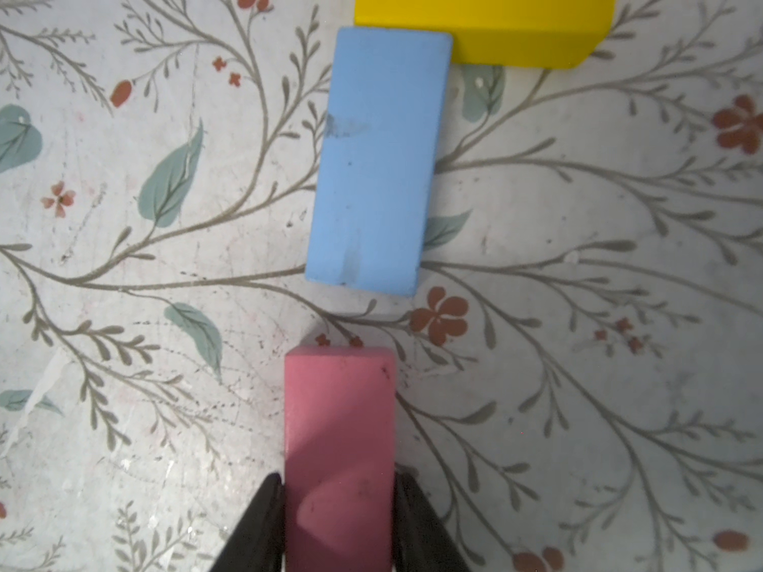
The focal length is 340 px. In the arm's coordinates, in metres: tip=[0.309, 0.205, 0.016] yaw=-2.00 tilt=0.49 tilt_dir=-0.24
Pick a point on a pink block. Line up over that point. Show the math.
Pink block: at (340, 473)
Spot straight below the gripper: (344, 492)
Offset right in the picture ~ 0.000 m
Offset up in the picture ~ 0.009 m
Picture right, in the arm's axes = (cos(yaw), sin(yaw)) = (cos(-2.00), sin(-2.00)) = (-0.416, -0.909)
Picture up, in the arm's axes = (-sin(yaw), cos(yaw)) = (0.909, -0.416)
Move = offset right * picture right + offset up * picture up = 0.000 * (-0.416, -0.909) + 0.009 * (0.909, -0.416) = (0.008, -0.004) m
Target = tip + move = (0.309, 0.205) + (0.008, -0.004) = (0.317, 0.201) m
Length of the move = sqrt(0.008**2 + (-0.004)**2) = 0.009 m
Lined up already (within 0.02 m)? 0.009 < 0.02, so yes
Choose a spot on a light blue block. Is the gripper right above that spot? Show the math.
Light blue block: at (379, 158)
Spot straight below the gripper: (344, 492)
Offset right in the picture ~ 0.010 m
Offset up in the picture ~ 0.082 m
Picture right, in the arm's axes = (cos(yaw), sin(yaw)) = (cos(-2.00), sin(-2.00)) = (-0.416, -0.909)
Picture up, in the arm's axes = (-sin(yaw), cos(yaw)) = (0.909, -0.416)
Move = offset right * picture right + offset up * picture up = 0.010 * (-0.416, -0.909) + 0.082 * (0.909, -0.416) = (0.070, -0.043) m
Target = tip + move = (0.309, 0.205) + (0.070, -0.043) = (0.379, 0.162) m
Length of the move = sqrt(0.070**2 + (-0.043)**2) = 0.082 m
Lined up (within 0.02 m)? 0.082 >= 0.02, so no
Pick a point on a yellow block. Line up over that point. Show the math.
Yellow block: at (482, 32)
Spot straight below the gripper: (344, 492)
Offset right in the picture ~ 0.035 m
Offset up in the picture ~ 0.111 m
Picture right, in the arm's axes = (cos(yaw), sin(yaw)) = (cos(-2.00), sin(-2.00)) = (-0.416, -0.909)
Picture up, in the arm's axes = (-sin(yaw), cos(yaw)) = (0.909, -0.416)
Move = offset right * picture right + offset up * picture up = 0.035 * (-0.416, -0.909) + 0.111 * (0.909, -0.416) = (0.086, -0.078) m
Target = tip + move = (0.309, 0.205) + (0.086, -0.078) = (0.395, 0.127) m
Length of the move = sqrt(0.086**2 + (-0.078)**2) = 0.116 m
Lined up already (within 0.02 m)? 0.116 >= 0.02, so no
